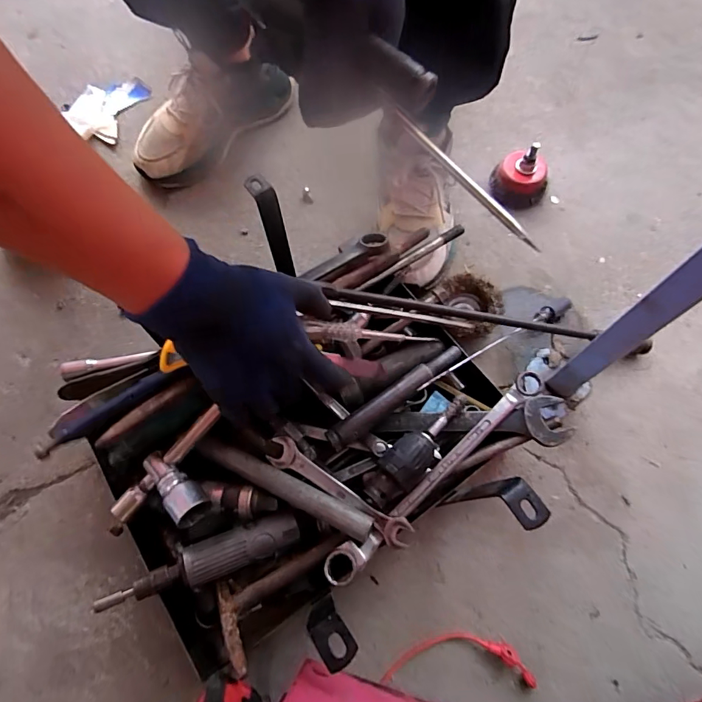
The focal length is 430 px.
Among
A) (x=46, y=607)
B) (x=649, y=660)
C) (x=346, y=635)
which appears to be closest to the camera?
(x=346, y=635)

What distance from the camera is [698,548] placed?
0.383 meters

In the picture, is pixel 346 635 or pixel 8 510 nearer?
pixel 346 635

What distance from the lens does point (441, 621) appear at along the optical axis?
1.226 ft

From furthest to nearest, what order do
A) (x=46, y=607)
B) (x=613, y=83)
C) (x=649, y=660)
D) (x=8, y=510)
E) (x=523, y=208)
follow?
1. (x=613, y=83)
2. (x=523, y=208)
3. (x=8, y=510)
4. (x=46, y=607)
5. (x=649, y=660)

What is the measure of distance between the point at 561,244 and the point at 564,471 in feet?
0.920

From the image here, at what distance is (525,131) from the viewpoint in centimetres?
61.3

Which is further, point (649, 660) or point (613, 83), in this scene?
point (613, 83)

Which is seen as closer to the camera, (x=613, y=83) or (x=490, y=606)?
(x=490, y=606)

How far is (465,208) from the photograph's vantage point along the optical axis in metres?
0.567

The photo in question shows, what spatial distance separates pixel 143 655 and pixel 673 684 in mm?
434

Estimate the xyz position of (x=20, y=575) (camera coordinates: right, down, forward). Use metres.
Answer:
(-0.306, 0.208, 0.402)

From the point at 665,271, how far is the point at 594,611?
0.378 meters

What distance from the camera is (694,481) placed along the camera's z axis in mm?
410

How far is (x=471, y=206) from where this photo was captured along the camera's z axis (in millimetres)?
566

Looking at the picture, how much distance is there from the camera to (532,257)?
1.771 feet

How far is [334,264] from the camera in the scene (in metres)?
0.425

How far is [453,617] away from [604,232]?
47.7cm

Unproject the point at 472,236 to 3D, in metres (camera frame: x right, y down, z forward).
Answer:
(0.154, -0.144, 0.549)

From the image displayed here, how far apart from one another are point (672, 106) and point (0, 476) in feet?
3.143

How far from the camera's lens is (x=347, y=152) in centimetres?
60.4

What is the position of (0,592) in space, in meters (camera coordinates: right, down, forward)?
(-0.320, 0.220, 0.395)

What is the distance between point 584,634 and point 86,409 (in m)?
0.475
